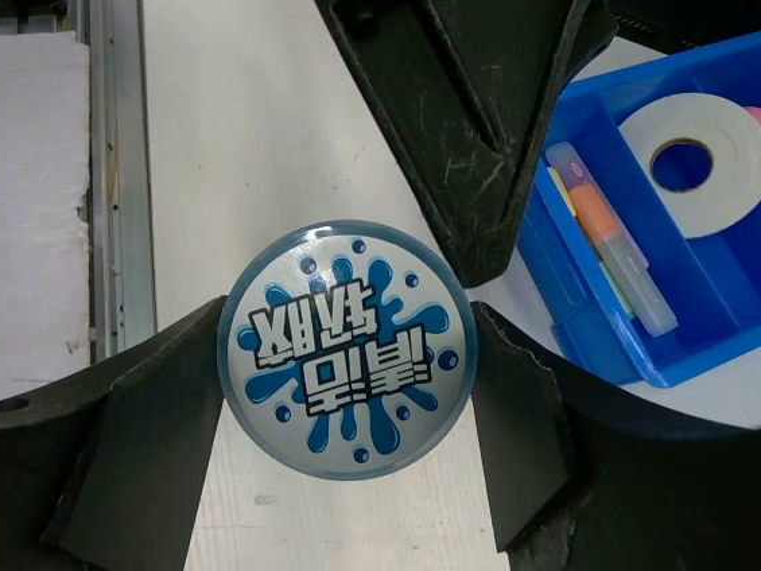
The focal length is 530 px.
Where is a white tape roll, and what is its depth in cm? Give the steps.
Position in the image: (691, 119)
Endpoints: (670, 95), (743, 217)
Size in the image = sqrt((743 - 670)^2 + (217 - 95)^2) = 142 px
Actual size: about 10.3 cm
Distance from the camera = focal length * actual size / size in the image = 530 * 10.3 / 142 = 38.4 cm
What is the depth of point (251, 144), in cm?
40.8
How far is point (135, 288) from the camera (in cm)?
36.3
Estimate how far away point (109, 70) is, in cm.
43.0
